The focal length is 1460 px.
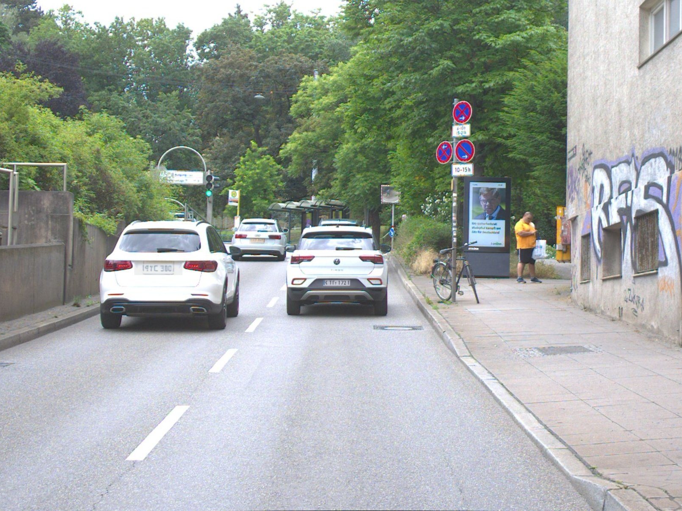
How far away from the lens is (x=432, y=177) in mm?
56047

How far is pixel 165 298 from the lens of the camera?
815 inches

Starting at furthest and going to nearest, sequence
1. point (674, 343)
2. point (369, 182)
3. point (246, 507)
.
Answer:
point (369, 182), point (674, 343), point (246, 507)

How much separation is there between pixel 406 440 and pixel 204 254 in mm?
10466

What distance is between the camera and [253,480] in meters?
9.06

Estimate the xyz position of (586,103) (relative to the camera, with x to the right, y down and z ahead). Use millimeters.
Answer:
(4300, -2652, 25502)

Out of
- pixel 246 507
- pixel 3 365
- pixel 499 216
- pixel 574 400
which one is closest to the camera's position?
pixel 246 507

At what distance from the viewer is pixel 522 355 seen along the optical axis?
17.5 meters

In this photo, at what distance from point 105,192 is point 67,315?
349 inches

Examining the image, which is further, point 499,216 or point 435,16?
point 435,16

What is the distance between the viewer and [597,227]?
24.1 meters

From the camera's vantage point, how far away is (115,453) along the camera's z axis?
397 inches

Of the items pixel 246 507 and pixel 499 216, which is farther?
pixel 499 216

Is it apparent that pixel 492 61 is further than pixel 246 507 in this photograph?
Yes

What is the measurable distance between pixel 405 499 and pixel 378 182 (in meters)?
68.4

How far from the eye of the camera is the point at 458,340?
19.9 meters

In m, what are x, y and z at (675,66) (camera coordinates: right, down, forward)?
(4.29, -2.42, 18.67)

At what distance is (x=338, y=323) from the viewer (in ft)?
77.3

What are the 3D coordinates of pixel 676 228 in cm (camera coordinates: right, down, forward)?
(421, -33, 1828)

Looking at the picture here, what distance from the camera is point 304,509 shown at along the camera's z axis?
26.5 ft

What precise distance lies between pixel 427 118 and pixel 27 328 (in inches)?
863

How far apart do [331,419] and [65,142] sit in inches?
656

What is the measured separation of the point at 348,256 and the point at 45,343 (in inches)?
268
